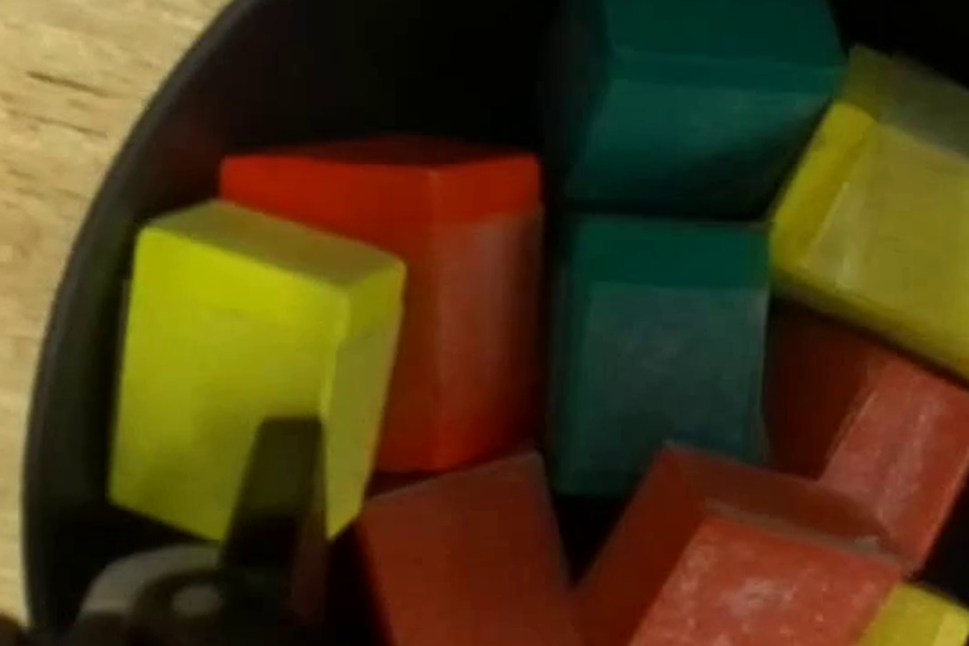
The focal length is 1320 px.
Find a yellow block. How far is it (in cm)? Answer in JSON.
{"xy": [262, 318], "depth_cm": 15.4}
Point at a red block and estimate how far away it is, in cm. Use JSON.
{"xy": [744, 574], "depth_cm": 16.7}
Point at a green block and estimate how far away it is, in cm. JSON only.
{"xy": [695, 60], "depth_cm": 16.9}
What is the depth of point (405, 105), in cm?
19.4
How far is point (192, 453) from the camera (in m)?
0.16
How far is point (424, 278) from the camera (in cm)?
17.1
